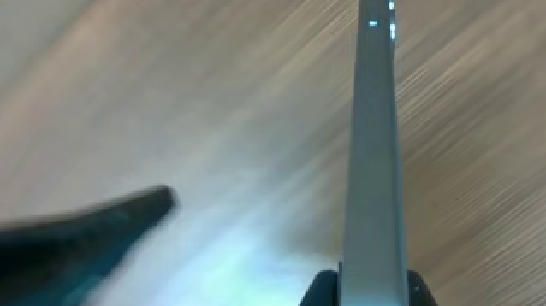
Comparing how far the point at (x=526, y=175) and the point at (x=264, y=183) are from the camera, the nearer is the point at (x=526, y=175).
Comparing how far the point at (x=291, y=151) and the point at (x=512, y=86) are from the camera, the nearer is the point at (x=512, y=86).
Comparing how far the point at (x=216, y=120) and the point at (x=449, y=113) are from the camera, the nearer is the point at (x=449, y=113).
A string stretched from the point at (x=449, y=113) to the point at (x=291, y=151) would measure 11 cm.
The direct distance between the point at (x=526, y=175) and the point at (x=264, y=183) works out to 17 cm.
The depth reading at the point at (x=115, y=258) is 19 cm.
